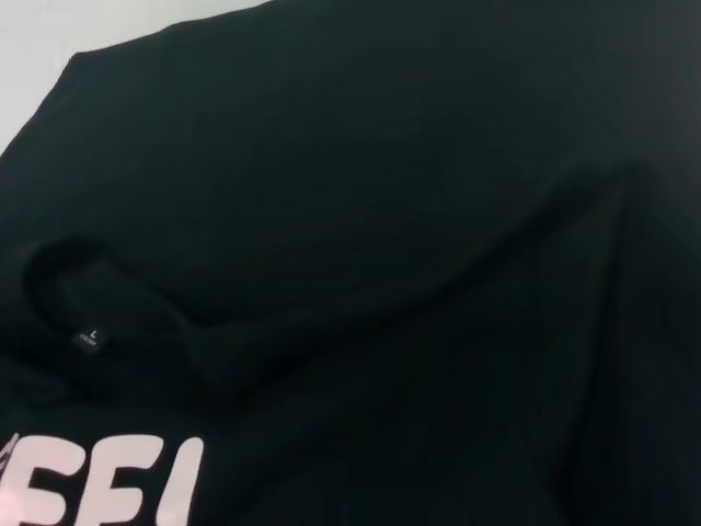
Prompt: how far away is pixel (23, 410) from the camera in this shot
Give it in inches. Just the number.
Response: 13.7

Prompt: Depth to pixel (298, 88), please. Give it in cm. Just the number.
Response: 44.3

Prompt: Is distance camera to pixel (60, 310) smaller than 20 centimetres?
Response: no

